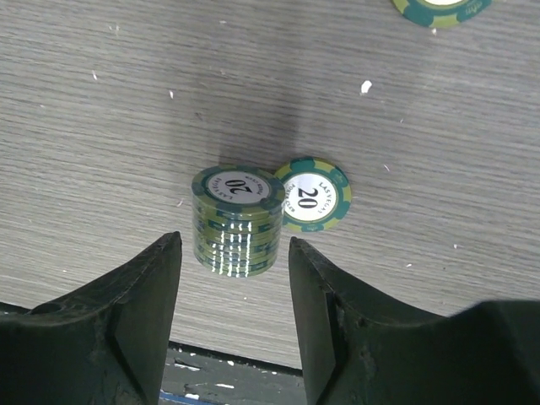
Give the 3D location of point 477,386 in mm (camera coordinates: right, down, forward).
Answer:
(21, 19, 38)

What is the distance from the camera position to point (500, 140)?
0.512ft

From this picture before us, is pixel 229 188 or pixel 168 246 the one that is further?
pixel 229 188

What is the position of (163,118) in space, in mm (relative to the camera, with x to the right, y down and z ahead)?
(-48, -38, 161)

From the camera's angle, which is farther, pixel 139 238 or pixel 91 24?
pixel 139 238

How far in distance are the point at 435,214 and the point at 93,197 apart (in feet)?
0.566

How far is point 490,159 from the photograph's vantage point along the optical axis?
161mm

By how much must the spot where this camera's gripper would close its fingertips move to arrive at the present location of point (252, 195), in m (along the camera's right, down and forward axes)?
(0.008, -0.020, 0.000)

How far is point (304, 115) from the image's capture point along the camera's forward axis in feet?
0.512

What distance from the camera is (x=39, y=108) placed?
162 millimetres

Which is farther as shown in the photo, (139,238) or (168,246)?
(139,238)

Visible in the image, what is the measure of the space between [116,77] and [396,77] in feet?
0.379

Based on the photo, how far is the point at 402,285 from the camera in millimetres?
203

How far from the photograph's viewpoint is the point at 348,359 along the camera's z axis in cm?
6.7

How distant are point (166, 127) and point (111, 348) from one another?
116 millimetres

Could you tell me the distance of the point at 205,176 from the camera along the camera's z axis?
0.512 ft

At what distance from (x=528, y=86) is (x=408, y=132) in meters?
0.044

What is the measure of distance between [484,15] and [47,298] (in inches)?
11.06

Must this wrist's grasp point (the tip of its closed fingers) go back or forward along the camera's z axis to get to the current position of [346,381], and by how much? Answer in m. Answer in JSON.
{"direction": "back", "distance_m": 0.079}

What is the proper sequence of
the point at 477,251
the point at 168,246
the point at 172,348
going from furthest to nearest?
the point at 172,348, the point at 477,251, the point at 168,246

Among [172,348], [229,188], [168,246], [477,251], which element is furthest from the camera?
[172,348]

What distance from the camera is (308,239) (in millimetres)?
191

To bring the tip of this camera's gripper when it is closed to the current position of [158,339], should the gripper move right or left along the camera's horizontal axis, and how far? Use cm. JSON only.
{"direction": "left", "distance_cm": 1.7}

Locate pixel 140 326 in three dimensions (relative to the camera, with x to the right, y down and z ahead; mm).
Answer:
(-31, 30, 85)

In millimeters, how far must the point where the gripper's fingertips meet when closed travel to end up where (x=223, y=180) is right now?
28

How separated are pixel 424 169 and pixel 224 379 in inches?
8.02

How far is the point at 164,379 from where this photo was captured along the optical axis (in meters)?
0.273
